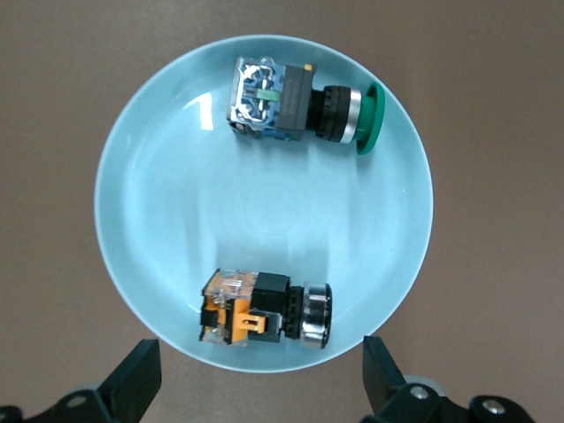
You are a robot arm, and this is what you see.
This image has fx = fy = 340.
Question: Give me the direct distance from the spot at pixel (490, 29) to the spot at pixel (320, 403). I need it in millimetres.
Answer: Around 254 mm, point to point.

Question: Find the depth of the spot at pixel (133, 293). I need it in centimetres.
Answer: That's 18.6 cm.

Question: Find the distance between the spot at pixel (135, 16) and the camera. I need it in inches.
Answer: Roughly 7.5 in.

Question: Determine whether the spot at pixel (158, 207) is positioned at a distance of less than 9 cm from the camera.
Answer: No.

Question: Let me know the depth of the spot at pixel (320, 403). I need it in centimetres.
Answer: Looks like 21.6 cm.

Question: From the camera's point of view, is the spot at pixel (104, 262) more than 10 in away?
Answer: No.

